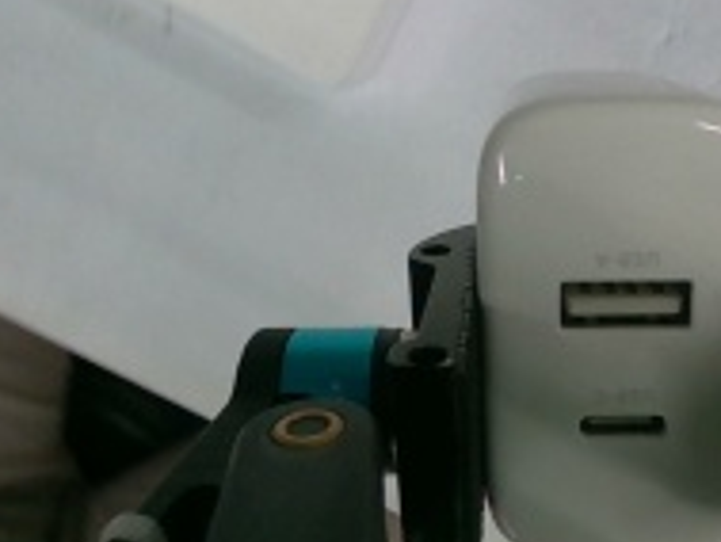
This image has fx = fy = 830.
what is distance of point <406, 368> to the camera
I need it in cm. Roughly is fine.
~8 centimeters

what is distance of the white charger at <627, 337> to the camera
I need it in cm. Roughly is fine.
~9 centimeters

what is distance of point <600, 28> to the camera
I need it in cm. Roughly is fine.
~26 centimeters

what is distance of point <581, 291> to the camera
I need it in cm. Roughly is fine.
~9 centimeters

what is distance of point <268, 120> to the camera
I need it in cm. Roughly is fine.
~29 centimeters

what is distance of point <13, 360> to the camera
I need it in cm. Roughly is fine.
~53 centimeters

